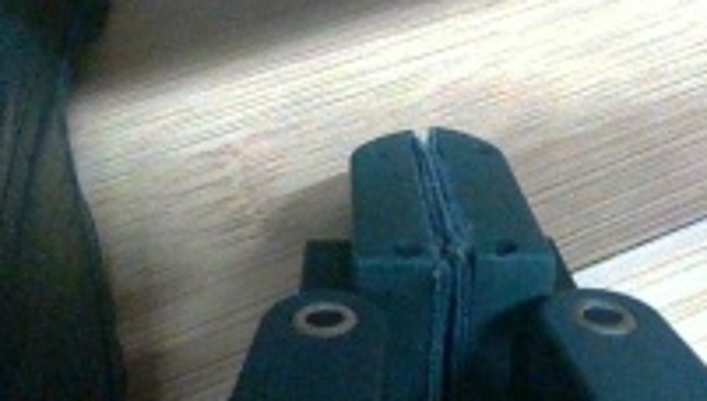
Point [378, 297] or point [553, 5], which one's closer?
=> point [378, 297]
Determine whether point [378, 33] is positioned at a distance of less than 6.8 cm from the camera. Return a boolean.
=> False
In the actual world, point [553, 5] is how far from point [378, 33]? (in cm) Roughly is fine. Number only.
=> 3
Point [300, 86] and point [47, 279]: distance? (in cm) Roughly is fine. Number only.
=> 6
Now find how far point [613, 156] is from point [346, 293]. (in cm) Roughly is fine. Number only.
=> 7
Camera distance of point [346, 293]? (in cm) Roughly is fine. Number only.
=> 8
